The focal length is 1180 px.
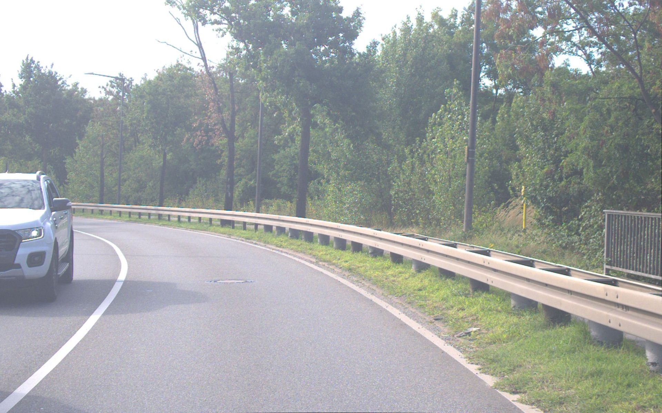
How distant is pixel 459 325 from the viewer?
12212 mm

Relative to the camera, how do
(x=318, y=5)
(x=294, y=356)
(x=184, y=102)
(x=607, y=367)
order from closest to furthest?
1. (x=607, y=367)
2. (x=294, y=356)
3. (x=318, y=5)
4. (x=184, y=102)

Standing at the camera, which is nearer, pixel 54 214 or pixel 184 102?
pixel 54 214

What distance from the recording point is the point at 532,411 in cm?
804

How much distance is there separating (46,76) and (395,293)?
65941 mm

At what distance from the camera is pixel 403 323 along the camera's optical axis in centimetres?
1310

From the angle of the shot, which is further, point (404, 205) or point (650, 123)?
point (404, 205)

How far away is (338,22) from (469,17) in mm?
30623

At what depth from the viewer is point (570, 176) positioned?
2384cm

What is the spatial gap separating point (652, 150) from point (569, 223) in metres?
3.26

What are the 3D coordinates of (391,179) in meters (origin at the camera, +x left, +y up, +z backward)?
(-2.48, 0.92, -46.91)

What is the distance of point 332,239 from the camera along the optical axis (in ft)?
92.5

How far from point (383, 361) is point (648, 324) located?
2958 millimetres

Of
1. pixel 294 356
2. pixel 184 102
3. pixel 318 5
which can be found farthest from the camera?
pixel 184 102

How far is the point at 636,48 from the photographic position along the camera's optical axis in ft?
73.9

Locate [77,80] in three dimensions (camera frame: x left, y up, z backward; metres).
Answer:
(16.98, 8.21, -79.74)

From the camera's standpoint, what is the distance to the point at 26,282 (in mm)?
15628

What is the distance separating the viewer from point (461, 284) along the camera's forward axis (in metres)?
15.5

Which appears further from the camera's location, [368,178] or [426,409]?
[368,178]

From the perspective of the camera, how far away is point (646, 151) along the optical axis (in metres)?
20.8

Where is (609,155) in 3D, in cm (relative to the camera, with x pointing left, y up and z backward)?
(-504, 84, -2125)

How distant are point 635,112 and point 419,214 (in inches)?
735

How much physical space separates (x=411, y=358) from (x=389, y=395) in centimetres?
186
